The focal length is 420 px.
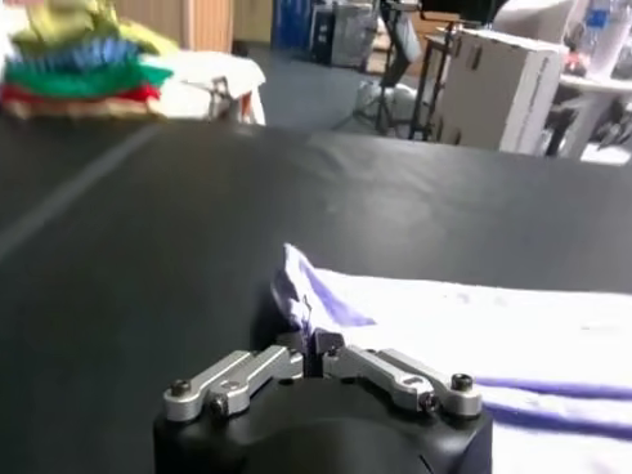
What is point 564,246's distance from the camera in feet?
1.319

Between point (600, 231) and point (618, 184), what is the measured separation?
0.168 meters

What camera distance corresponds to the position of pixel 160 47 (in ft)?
2.313

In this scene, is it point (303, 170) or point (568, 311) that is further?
point (303, 170)

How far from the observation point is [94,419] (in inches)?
7.73

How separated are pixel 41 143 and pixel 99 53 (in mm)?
207

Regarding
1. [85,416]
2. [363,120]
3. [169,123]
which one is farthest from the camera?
[363,120]

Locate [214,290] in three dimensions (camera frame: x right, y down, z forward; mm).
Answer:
(-71, 37, 291)

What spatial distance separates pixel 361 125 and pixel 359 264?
3.388 metres

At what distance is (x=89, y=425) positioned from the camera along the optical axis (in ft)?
0.634

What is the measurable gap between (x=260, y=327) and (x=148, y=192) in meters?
0.218

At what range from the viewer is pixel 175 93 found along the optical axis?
0.739m

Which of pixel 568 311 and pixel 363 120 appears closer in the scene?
pixel 568 311

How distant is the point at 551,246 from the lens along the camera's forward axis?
0.399 m

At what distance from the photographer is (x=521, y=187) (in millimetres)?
516

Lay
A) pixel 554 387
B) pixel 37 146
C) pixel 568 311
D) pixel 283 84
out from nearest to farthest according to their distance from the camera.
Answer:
pixel 554 387 → pixel 568 311 → pixel 37 146 → pixel 283 84

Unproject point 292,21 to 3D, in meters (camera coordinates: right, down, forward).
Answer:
(-0.396, -3.593, 7.027)

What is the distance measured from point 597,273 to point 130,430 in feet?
1.218

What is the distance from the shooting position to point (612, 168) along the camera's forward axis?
60.8 centimetres

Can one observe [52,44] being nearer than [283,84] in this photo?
Yes

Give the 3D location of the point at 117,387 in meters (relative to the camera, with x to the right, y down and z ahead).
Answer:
(-0.103, 0.078, 0.213)

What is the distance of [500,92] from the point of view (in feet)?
4.386

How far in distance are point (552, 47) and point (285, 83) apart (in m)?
3.881
